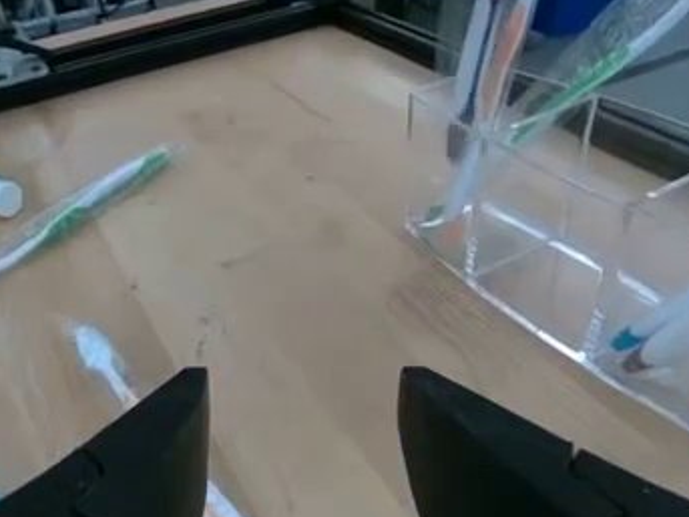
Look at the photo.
**If I'm looking through this camera, how far away is the spot at pixel 679,342?**
26.0cm

**The spot at pixel 276,347 and the spot at pixel 217,85: distance?**
32.6cm

**Which is further into the scene, the spot at pixel 139,9 or the spot at pixel 276,347?**
the spot at pixel 139,9

